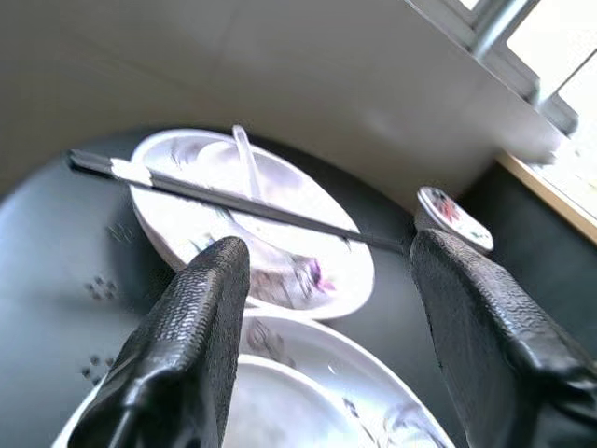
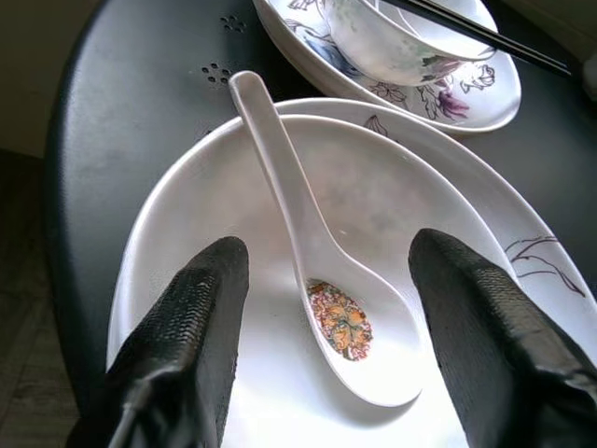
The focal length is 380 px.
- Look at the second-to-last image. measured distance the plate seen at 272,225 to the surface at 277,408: 12.7 cm
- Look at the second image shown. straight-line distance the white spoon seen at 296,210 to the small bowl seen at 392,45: 13.0 cm
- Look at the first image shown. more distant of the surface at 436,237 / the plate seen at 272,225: the plate seen at 272,225
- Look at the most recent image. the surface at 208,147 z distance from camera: 12.9 cm
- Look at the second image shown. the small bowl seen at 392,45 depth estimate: 21.3 cm
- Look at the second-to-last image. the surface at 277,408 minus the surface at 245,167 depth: -14.8 cm
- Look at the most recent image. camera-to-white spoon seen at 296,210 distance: 14.1 cm
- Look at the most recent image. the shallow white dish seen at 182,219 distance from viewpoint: 12.6 cm
